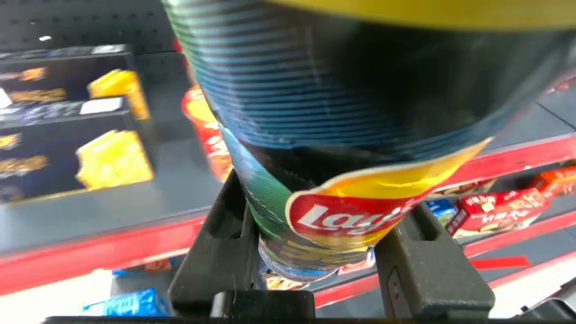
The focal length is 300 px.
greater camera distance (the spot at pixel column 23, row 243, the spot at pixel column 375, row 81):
spot at pixel column 23, row 243
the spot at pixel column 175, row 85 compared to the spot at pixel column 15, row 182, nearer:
spot at pixel column 15, row 182
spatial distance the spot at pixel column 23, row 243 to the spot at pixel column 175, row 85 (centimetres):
31
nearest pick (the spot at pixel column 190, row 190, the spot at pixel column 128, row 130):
spot at pixel column 128, row 130
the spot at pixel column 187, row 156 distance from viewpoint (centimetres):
39
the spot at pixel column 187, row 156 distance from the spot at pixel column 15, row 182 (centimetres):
18
